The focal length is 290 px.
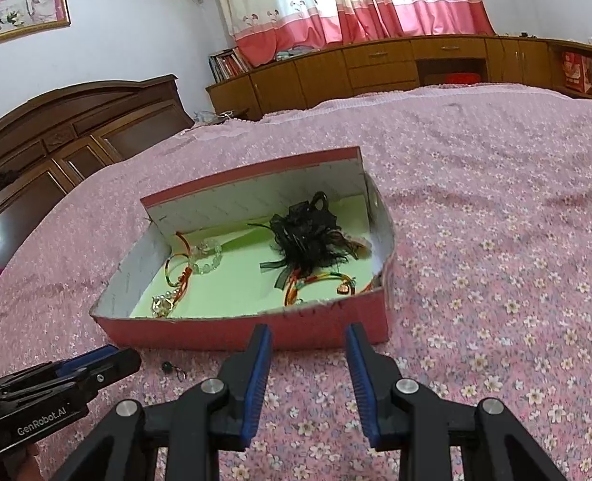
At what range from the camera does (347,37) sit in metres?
1.962

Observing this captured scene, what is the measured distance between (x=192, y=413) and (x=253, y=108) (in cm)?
241.1

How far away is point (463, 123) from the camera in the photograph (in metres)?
0.410

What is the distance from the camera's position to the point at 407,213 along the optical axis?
292mm

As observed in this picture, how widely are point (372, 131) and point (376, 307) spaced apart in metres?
0.405

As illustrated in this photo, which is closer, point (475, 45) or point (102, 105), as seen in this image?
point (102, 105)

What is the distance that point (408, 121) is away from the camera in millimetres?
477

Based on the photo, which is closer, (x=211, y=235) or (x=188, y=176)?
(x=211, y=235)

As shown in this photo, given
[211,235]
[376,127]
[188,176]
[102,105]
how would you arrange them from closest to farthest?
[211,235], [376,127], [188,176], [102,105]

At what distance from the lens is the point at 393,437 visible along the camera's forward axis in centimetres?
6.0

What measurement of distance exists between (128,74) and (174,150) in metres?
0.985

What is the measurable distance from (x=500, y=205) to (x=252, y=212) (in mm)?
269

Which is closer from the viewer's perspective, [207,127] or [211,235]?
[211,235]

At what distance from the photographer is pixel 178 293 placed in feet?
0.949

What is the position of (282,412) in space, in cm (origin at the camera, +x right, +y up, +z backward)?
(-1.0, -10.8, -16.2)

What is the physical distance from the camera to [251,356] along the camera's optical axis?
0.304 ft

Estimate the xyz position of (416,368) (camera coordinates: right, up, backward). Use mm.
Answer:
(74, -78, -158)

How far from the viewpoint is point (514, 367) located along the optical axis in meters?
0.126

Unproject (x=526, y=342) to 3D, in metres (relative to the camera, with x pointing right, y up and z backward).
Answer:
(0.144, -0.062, -0.133)

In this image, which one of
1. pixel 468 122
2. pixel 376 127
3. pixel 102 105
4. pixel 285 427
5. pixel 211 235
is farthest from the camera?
pixel 102 105

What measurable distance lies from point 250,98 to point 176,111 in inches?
27.80

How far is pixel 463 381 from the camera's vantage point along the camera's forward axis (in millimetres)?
136

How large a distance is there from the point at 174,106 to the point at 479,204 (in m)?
1.886
